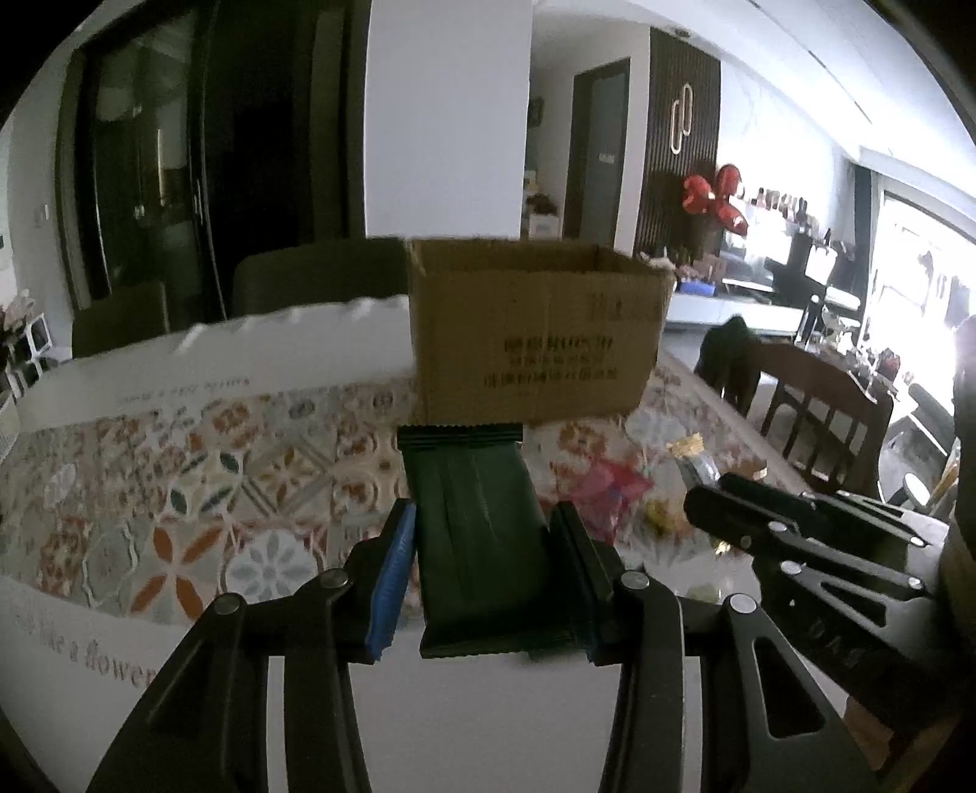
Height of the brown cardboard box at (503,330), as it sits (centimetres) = 15.1
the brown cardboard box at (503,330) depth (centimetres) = 29.3
